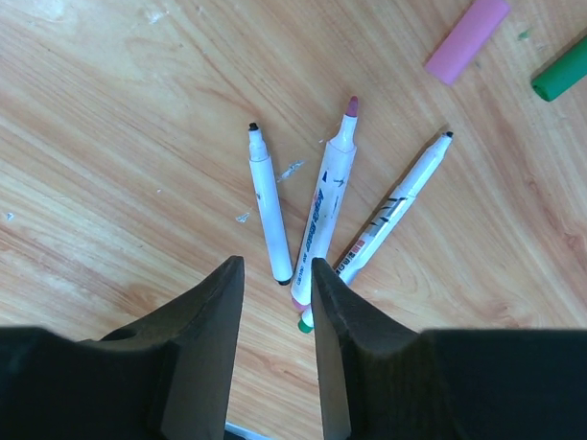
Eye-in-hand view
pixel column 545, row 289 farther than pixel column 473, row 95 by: 74 mm
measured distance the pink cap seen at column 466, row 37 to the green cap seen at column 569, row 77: 47 mm
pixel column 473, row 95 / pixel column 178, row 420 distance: 153 mm
